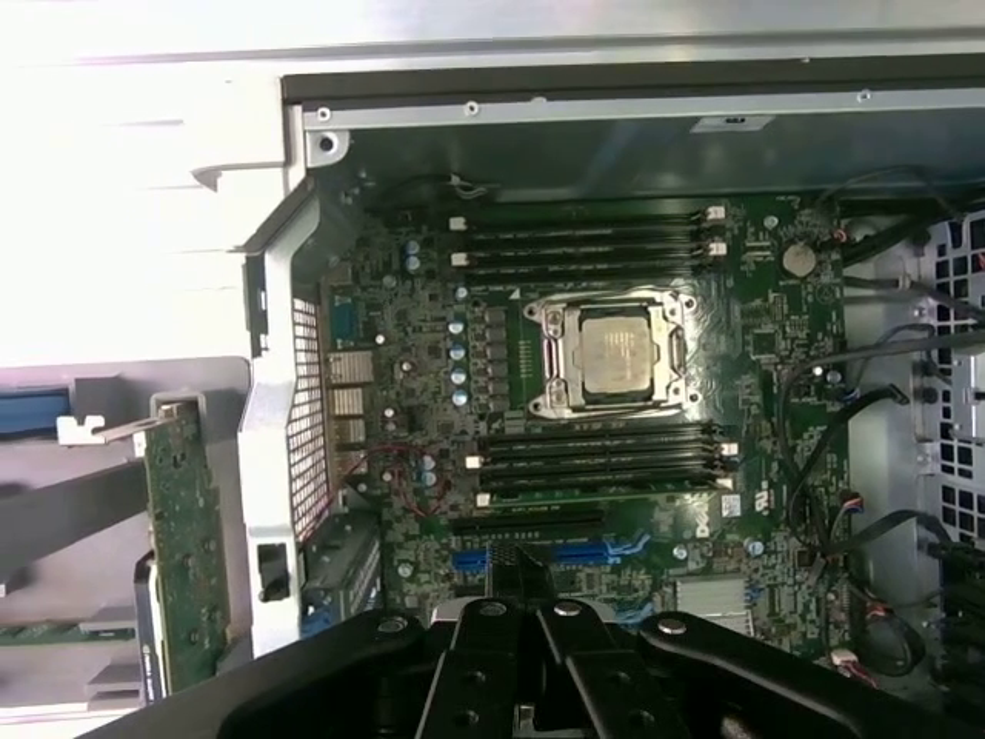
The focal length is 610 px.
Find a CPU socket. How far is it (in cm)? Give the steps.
Pixel: (613, 345)
Edge pixels: (543, 358), (685, 349)
Size in pixels = √((685 − 543)² + (358 − 349)²) = 142 px
Real size ≈ 8.4 cm
Depth = focal length × real size ÷ size in pixels = 610 × 8.4 ÷ 142 = 36.1 cm
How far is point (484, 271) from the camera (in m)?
0.352
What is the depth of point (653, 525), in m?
0.362
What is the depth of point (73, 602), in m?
0.365
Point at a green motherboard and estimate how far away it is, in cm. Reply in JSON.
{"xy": [551, 373], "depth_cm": 35.4}
